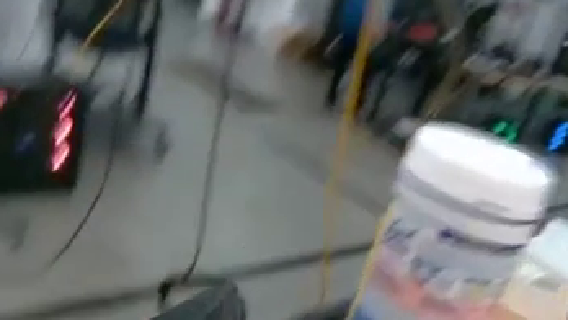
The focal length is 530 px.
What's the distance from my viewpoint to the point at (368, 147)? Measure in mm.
4054 mm
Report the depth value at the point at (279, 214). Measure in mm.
2696 mm
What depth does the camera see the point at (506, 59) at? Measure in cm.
405.5 cm
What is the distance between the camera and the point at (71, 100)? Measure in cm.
225.3 cm
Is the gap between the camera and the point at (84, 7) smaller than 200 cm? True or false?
false
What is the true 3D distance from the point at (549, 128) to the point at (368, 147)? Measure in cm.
132.6 cm
